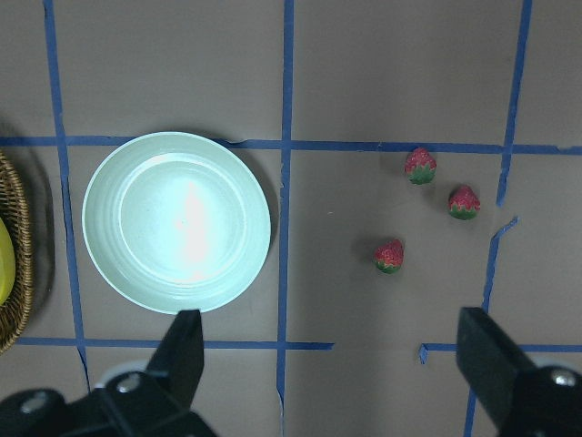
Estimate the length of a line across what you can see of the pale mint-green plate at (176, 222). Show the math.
Physical size ≈ 19.4 cm
Opposite edges: (83, 222), (269, 222)
Apparent size = 269 - 83 = 186 px
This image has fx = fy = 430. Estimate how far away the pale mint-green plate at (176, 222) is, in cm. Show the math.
Depth = focal length * physical size / apparent size = 430 * 19.4 / 186 = 44.8 cm
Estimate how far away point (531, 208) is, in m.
0.469
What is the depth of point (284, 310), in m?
0.492
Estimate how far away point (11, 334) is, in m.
0.456
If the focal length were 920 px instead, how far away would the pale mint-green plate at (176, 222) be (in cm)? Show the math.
Depth = focal length * physical size / apparent size = 920 * 19.4 / 186 = 96.0 cm
